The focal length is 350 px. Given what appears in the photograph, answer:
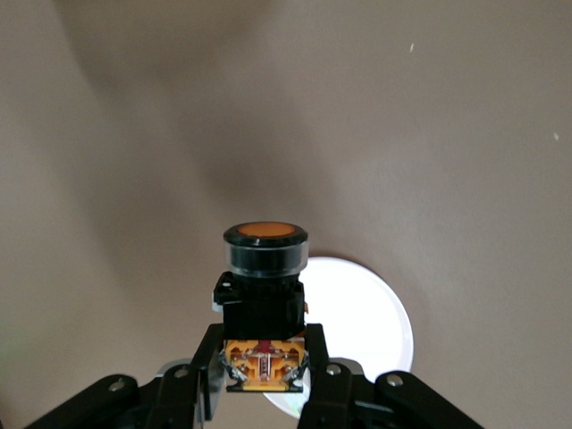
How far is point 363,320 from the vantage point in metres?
0.374

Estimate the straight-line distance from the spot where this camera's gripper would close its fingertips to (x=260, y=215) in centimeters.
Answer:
23.3

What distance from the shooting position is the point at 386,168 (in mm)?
365

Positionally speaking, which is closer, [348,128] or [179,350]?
[348,128]

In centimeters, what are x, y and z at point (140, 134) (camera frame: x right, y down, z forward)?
(-17.1, -9.5, 40.1)

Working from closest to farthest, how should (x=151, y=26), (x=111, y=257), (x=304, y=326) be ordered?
(x=304, y=326), (x=151, y=26), (x=111, y=257)

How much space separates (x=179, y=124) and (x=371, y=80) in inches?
8.54

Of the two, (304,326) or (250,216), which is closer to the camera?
(304,326)

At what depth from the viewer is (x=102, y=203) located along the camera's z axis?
1.359 ft

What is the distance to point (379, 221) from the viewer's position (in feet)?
1.215

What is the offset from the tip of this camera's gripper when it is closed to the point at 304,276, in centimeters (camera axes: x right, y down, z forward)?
(2.9, 0.7, 21.6)

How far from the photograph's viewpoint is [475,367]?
367 mm

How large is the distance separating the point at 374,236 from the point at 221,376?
26.0 centimetres

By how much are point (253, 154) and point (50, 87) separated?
0.866 ft

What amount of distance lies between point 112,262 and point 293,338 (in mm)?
351

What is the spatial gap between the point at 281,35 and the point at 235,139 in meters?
0.122

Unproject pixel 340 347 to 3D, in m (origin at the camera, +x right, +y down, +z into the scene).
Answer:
(0.057, 0.145, 0.380)

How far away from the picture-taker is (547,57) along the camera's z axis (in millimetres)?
335

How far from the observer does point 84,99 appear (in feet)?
1.336

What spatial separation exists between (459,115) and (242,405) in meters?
0.404

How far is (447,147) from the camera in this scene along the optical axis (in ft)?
1.164

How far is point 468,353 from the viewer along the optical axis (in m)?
0.367

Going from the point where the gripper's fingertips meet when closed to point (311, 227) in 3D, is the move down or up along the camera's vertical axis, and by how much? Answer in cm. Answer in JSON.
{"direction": "up", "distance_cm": 4.7}

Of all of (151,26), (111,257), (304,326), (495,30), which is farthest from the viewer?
(111,257)

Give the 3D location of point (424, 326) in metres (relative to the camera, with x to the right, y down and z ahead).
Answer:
(0.147, 0.120, 0.372)

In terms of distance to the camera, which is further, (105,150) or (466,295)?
(105,150)

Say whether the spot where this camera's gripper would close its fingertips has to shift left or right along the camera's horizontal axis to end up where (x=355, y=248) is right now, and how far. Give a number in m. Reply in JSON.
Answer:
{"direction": "right", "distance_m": 0.084}
